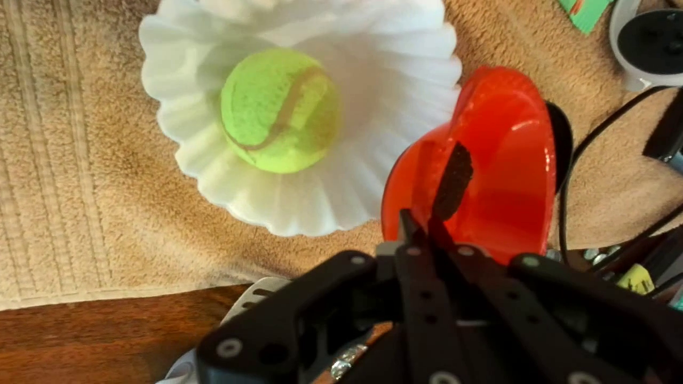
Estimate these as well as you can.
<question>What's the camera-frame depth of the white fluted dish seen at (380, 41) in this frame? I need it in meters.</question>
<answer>~0.214 meters</answer>
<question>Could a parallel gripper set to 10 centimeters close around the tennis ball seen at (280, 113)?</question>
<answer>yep</answer>
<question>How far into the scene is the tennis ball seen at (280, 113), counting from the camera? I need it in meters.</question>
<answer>~0.187 meters</answer>
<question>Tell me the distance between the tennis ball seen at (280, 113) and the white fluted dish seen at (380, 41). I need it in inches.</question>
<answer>~2.8 inches</answer>
